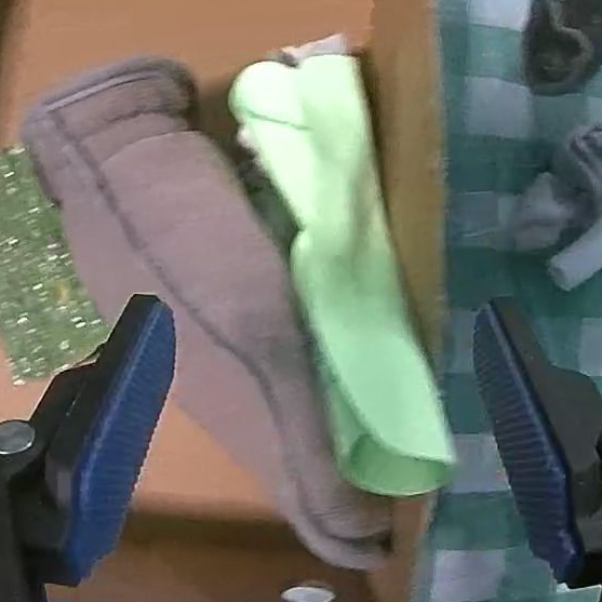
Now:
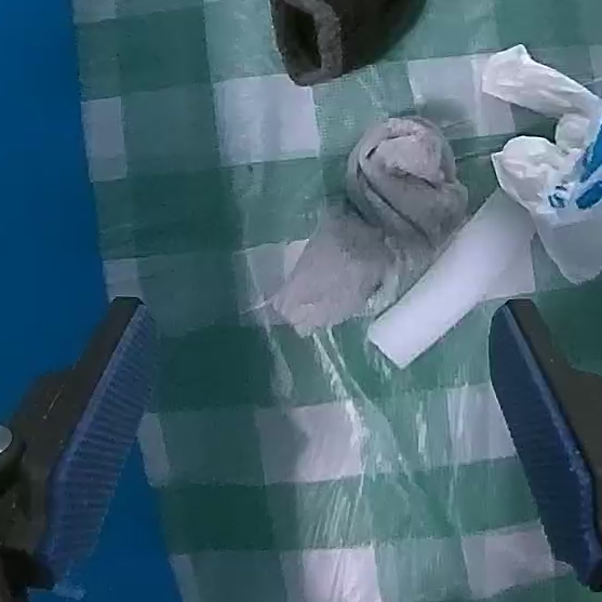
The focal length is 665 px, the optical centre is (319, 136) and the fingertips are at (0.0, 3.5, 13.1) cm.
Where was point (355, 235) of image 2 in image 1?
[560, 190]
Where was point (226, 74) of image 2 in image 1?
[477, 73]
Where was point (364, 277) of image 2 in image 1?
[564, 218]
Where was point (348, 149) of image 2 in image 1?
[556, 138]
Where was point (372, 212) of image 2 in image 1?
[576, 176]
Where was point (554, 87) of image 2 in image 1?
out of view
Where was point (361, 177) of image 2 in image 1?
[574, 152]
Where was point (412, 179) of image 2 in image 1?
out of view
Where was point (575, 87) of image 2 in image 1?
out of view
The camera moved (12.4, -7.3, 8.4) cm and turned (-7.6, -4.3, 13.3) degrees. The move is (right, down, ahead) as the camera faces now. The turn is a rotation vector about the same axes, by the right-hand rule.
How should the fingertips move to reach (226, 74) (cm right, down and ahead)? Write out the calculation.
Match in image 1: (477, 73)
Lens distortion: small
Corrected for the turn = (477, 73) rotated by (7.6, 4.3, -13.3) degrees = (505, -62)
Disparity in x = 505 − 226 = 279 px
Pixels from centre = 505 − 319 = 186 px
Depth = (focal length × move right − pixels from centre × move ahead) ÷ disparity = (665 × 12.4 − 186 × 8.4) ÷ 279 = (8246 − 1562.4) ÷ 279 = 6683.6 ÷ 279 = 24.0 cm
Right of the camera = (x − centre x) × depth ÷ focal length = (226 − 319) × 24.0 ÷ 665 = -3.4 cm
Down from the camera = (y − centre y) × depth ÷ focal length = (74 − 136) × 24.0 ÷ 665 = -2.2 cm
Offset = (right, down, depth) − fingertips = (-3.4, -2.2, 24.0) − (0.0, 3.5, 13.1) = (-3.4, -5.7, 10.9) cm
Between the fingers? no
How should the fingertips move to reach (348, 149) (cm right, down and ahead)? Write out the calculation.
Match in image 1: (556, 138)
Lens distortion: small
Corrected for the turn = (556, 138) rotated by (7.6, 4.3, -13.3) degrees = (601, -15)
Disparity in x = 601 − 348 = 253 px
Pixels from centre = 601 − 319 = 282 px
Depth = (focal length × move right − pixels from centre × move ahead) ÷ disparity = (665 × 12.4 − 282 × 8.4) ÷ 253 = (8246 − 2368.8) ÷ 253 = 5877.2 ÷ 253 = 23.2 cm
Right of the camera = (x − centre x) × depth ÷ focal length = (348 − 319) × 23.2 ÷ 665 = 1.0 cm
Down from the camera = (y − centre y) × depth ÷ focal length = (149 − 136) × 23.2 ÷ 665 = 0.5 cm
Offset = (right, down, depth) − fingertips = (1.0, 0.5, 23.2) − (0.0, 3.5, 13.1) = (1.0, -3.0, 10.1) cm
Between the fingers? no
